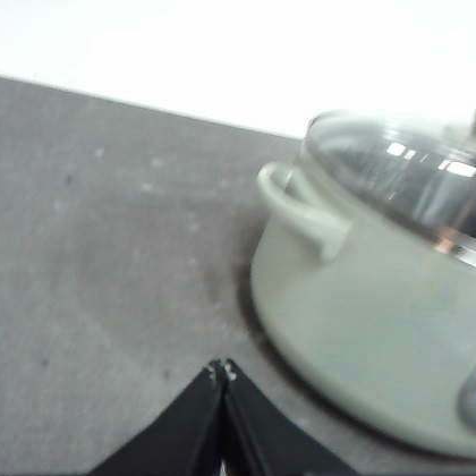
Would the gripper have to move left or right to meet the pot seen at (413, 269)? right
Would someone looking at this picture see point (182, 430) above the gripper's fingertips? no
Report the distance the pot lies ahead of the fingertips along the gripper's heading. 132 millimetres
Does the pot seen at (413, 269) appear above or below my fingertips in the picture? above
